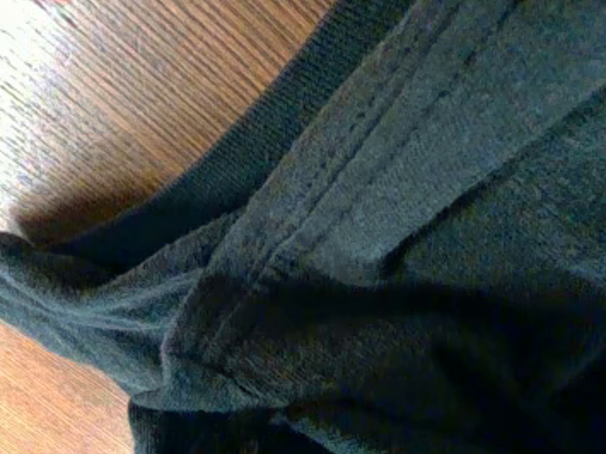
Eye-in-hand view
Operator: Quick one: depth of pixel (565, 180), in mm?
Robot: approx. 106 millimetres
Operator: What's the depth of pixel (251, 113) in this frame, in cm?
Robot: approx. 12.0 centimetres
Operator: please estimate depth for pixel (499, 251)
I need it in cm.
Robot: approx. 11.4 centimetres
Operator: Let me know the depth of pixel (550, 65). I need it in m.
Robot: approx. 0.095 metres
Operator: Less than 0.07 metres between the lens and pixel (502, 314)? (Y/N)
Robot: N
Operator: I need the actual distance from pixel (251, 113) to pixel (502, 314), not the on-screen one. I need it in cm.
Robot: approx. 6.8 centimetres
